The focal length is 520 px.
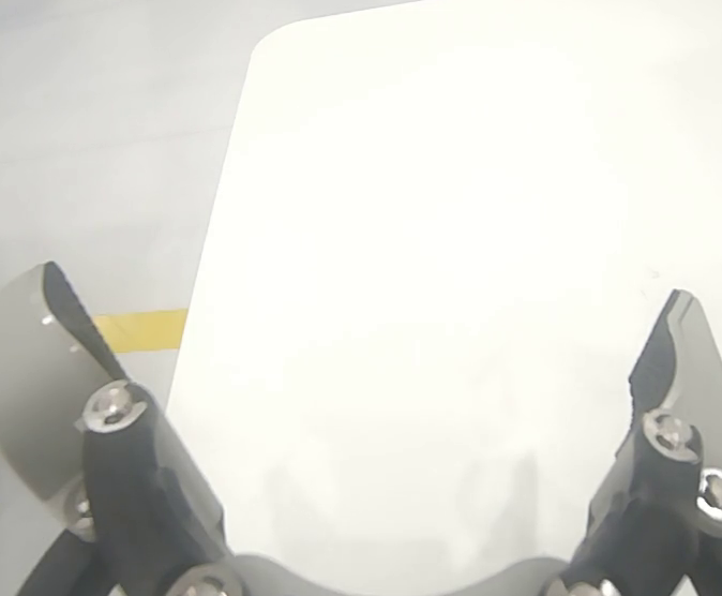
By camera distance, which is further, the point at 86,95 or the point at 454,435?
the point at 86,95

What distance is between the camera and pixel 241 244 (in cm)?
37.4

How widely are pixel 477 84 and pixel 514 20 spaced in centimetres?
9.8

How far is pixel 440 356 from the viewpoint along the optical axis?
29.7 cm

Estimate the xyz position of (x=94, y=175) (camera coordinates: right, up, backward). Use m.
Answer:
(-0.831, 0.382, -1.626)

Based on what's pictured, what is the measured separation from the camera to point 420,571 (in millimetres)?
246

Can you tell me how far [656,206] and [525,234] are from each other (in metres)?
0.09

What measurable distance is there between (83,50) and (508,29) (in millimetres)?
2174

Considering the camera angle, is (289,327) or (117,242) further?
(117,242)

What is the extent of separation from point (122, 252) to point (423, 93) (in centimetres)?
123.7

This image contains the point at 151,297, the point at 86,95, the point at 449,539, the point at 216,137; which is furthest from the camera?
the point at 86,95

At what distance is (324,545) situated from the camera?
262 mm

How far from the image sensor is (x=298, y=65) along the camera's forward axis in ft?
1.57

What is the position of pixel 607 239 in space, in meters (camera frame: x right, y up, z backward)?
(0.155, 0.036, -0.309)

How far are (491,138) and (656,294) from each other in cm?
16.6

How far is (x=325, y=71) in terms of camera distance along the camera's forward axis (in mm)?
466

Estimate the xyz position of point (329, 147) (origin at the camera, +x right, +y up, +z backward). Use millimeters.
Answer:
(-25, 120, -407)

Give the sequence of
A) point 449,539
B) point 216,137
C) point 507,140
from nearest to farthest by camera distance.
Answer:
point 449,539, point 507,140, point 216,137

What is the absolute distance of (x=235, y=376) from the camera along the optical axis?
322 mm

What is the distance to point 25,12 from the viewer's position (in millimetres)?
2389

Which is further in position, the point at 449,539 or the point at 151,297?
the point at 151,297

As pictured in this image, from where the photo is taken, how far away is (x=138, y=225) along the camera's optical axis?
4.834ft

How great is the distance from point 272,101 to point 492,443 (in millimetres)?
347
